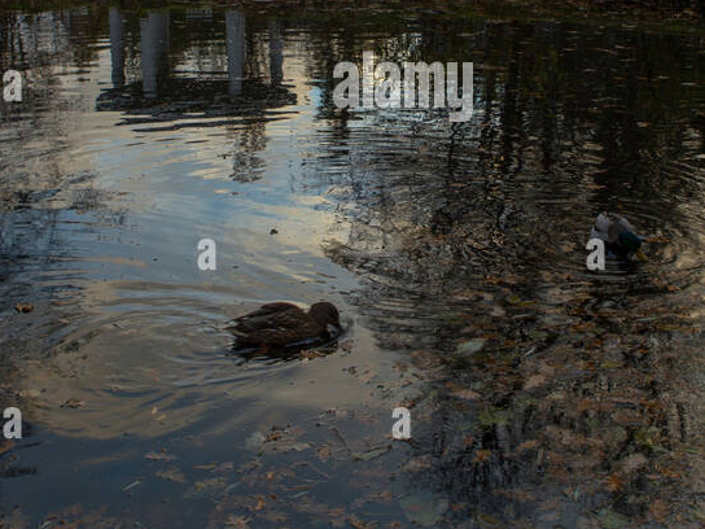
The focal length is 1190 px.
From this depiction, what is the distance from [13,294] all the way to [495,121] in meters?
4.74

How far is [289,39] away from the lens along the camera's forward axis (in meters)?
13.7

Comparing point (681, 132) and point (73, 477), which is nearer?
point (73, 477)

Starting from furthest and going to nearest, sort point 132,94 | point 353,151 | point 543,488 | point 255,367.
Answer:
point 132,94, point 353,151, point 255,367, point 543,488

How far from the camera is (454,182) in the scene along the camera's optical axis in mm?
7632

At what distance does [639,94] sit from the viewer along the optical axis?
10.4m

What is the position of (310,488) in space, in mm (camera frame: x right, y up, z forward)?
(-137, -739, 4082)

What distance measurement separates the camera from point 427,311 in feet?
18.2

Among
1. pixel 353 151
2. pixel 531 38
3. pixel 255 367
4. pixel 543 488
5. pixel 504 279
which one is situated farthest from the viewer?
pixel 531 38

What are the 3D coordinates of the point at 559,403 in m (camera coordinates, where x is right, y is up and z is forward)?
(0.80, -0.53, 4.64)

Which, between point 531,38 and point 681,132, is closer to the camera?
point 681,132

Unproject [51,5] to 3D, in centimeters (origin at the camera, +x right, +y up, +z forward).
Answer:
(-430, 369, 1698)

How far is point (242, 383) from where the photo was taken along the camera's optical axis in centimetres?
486

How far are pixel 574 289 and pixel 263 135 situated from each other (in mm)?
3867

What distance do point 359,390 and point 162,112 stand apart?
18.4 feet

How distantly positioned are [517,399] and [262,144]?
4.48 meters

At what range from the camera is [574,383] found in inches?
189

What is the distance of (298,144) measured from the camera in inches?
342

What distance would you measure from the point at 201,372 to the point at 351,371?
61 centimetres

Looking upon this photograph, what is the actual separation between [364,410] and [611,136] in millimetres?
4861

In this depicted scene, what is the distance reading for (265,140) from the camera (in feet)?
29.1

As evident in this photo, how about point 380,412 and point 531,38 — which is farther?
point 531,38

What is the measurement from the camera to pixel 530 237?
653 cm
